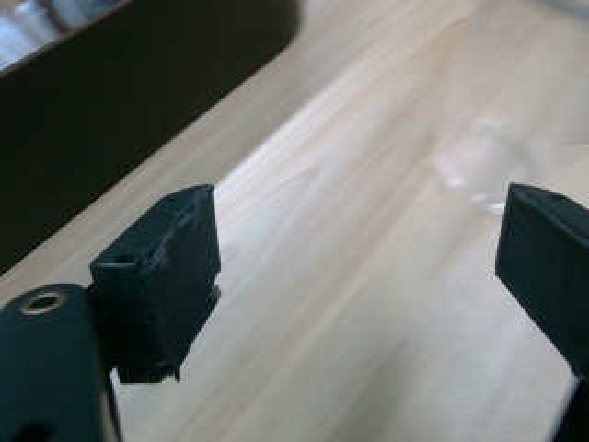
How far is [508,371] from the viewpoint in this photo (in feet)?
0.434

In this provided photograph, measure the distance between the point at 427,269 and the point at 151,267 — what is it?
11.1cm

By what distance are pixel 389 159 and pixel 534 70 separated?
102 millimetres

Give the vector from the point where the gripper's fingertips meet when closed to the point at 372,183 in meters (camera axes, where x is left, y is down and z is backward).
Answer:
(-0.020, -0.012, -0.066)

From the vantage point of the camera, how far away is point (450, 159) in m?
0.176

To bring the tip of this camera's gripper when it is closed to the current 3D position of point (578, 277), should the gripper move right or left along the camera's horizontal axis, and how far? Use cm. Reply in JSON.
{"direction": "right", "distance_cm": 3.9}

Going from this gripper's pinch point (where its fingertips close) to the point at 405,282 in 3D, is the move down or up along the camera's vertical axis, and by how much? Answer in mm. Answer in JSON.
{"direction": "down", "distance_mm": 28}

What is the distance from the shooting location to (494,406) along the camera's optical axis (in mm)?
128

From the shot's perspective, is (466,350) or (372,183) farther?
(372,183)

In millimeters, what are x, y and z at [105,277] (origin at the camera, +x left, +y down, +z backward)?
(32, 10, -71)

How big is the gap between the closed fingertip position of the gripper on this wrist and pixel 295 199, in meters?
0.065

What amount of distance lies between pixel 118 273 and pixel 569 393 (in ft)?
0.478

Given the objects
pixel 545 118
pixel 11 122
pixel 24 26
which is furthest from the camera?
pixel 545 118

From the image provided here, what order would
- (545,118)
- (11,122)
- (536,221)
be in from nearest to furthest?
1. (536,221)
2. (11,122)
3. (545,118)

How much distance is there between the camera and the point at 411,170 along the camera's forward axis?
17.4cm

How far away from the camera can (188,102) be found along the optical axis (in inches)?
7.17

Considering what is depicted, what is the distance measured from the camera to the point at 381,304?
14.7 cm

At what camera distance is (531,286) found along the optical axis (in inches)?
3.32

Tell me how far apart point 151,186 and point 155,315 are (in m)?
0.114

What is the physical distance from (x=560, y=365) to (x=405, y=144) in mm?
108

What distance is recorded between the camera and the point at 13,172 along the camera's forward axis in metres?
0.140

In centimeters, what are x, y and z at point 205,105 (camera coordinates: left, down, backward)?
(4.1, -5.4, -19.2)

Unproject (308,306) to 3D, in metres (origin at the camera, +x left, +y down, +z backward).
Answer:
(-0.005, 0.032, -0.148)

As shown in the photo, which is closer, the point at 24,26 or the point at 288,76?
the point at 24,26

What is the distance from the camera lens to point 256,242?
16.2cm

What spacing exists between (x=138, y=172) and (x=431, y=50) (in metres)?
0.162

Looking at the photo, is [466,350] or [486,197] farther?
[486,197]
